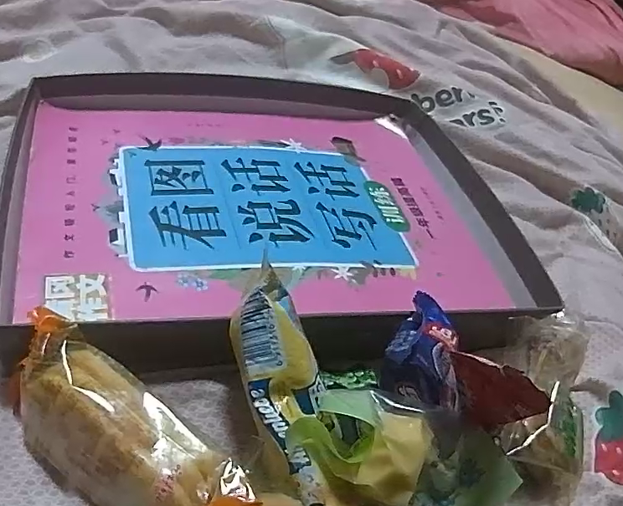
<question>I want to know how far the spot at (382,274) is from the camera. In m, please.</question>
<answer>0.296 meters</answer>
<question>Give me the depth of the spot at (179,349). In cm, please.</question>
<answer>20.5 centimeters</answer>
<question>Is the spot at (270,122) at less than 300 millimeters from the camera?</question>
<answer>Nope</answer>
